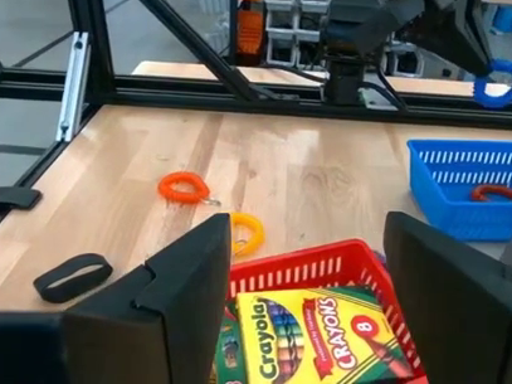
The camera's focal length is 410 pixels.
**Question:** Sideways, where's the blue basket at pixel (486, 184) compared to the fingertips? (in millimeters) A rough figure will do.
**Answer:** 240mm right.

**Question:** Would the red basket at pixel (297, 277) remain out ahead of the end effector after it moves 65mm forward? (yes/no)
**Answer:** Yes.

**Question:** What depth does the camera see the blue basket at pixel (486, 184) at? (in millimeters) A rough figure will do.
**Answer:** About 466mm.

**Question:** From the gripper's perspective, how far above or below its aim is the red basket at pixel (297, 277)? (in millimeters) A rough figure will do.
**Answer:** 134mm down.

